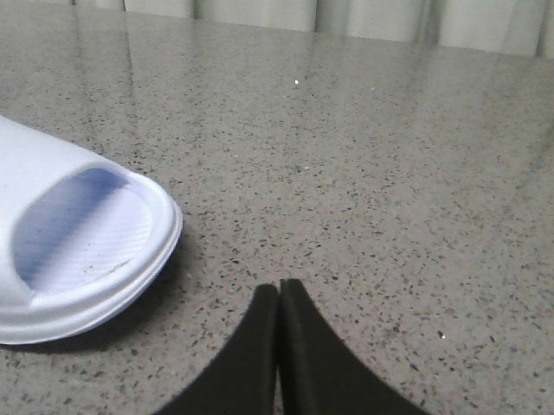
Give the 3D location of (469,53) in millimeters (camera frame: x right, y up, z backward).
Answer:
(246, 189, -556)

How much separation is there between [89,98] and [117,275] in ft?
0.776

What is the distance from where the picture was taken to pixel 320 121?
1.113 feet

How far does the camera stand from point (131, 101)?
342 millimetres

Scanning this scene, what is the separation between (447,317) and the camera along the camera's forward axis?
0.181 metres

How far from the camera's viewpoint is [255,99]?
1.203 ft

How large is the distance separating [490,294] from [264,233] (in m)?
0.109

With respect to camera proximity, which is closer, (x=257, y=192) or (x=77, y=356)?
(x=77, y=356)

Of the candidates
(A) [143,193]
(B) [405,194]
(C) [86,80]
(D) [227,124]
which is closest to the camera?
(A) [143,193]

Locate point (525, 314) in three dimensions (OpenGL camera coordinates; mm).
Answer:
(106, -50, -186)

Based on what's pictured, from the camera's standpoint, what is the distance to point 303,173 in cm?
27.0

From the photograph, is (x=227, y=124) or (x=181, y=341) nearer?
(x=181, y=341)

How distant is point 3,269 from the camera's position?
0.454ft

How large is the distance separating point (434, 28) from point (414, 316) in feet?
1.679

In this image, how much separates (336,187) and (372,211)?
0.097 ft

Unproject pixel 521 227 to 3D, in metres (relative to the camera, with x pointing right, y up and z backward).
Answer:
(0.135, -0.016, -0.239)

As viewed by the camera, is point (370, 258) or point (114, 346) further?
point (370, 258)

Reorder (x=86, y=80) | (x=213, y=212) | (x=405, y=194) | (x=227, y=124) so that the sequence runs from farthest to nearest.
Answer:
(x=86, y=80)
(x=227, y=124)
(x=405, y=194)
(x=213, y=212)

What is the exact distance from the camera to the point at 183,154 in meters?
0.279

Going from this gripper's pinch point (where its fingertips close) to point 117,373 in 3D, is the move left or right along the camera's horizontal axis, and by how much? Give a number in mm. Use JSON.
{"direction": "left", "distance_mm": 57}

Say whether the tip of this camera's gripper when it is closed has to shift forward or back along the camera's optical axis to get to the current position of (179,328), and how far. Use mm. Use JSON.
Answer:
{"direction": "forward", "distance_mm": 48}

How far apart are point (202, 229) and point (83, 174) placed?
61 millimetres

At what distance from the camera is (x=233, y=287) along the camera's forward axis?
0.185 metres

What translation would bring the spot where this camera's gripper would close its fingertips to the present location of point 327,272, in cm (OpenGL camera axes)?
(2.1, -0.3, -8.0)

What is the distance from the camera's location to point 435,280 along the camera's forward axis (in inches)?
7.82

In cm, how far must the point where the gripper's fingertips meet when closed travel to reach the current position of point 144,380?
6.4

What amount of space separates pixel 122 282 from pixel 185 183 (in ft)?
0.354
